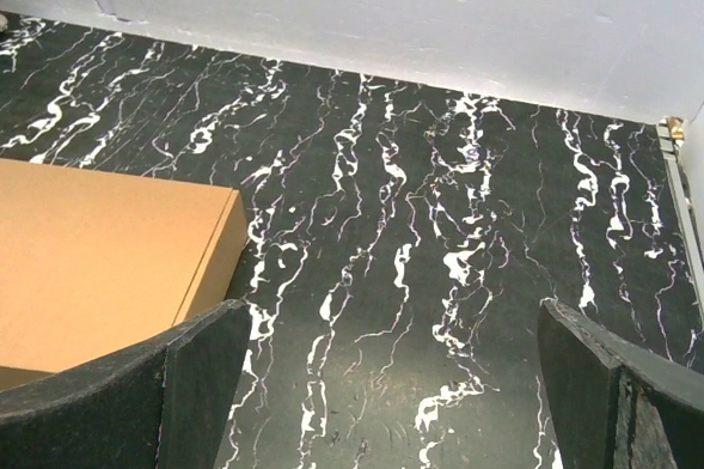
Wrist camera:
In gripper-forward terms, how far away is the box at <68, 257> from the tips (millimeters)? Approx. 163 millimeters.
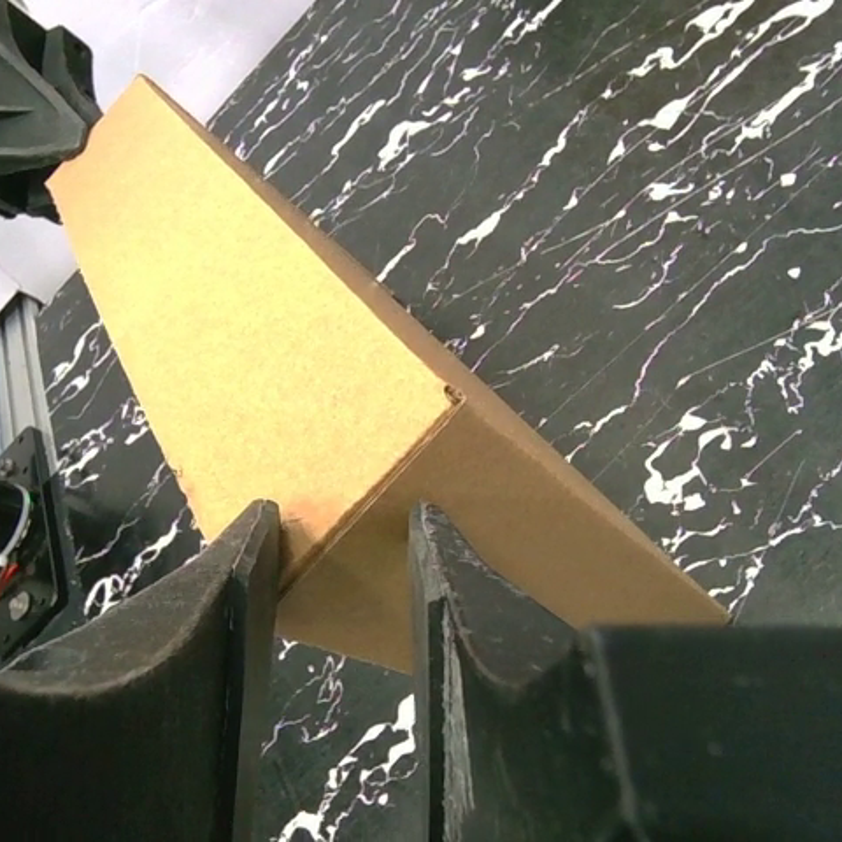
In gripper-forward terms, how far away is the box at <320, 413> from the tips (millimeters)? Approx. 23 millimeters.
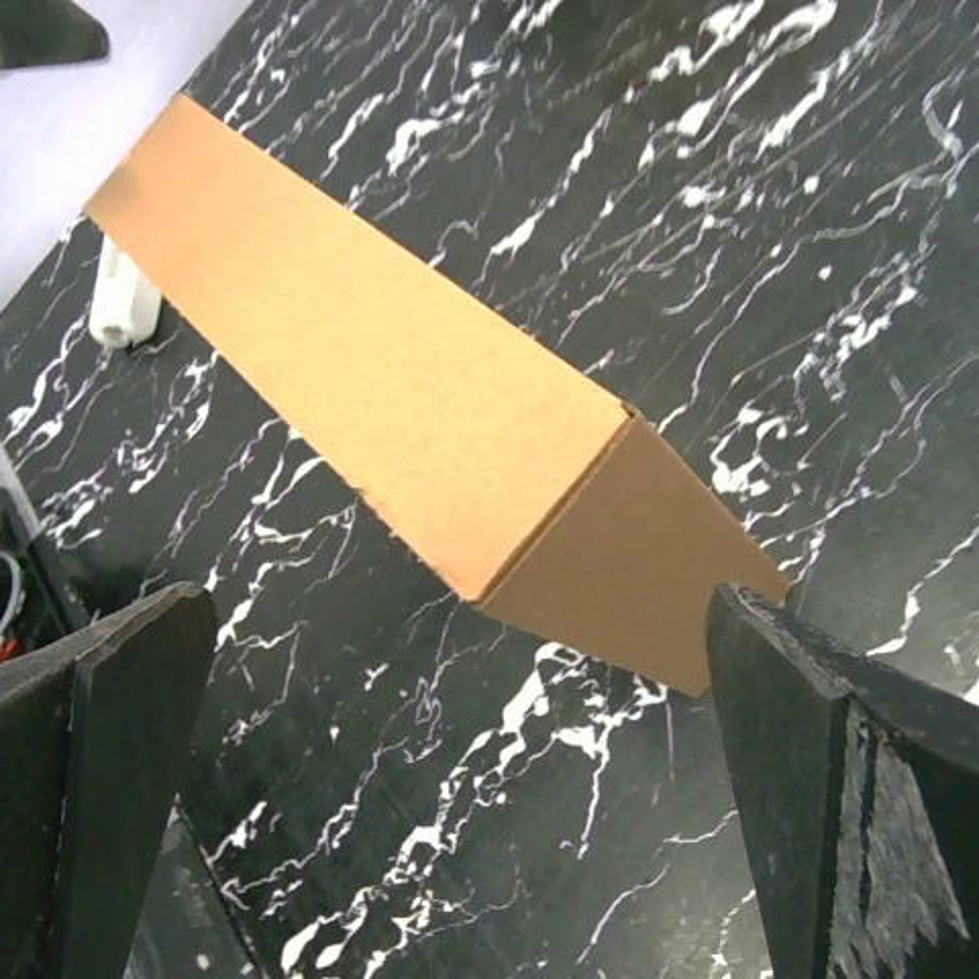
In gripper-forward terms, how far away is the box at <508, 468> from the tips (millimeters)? Approx. 63 millimeters.
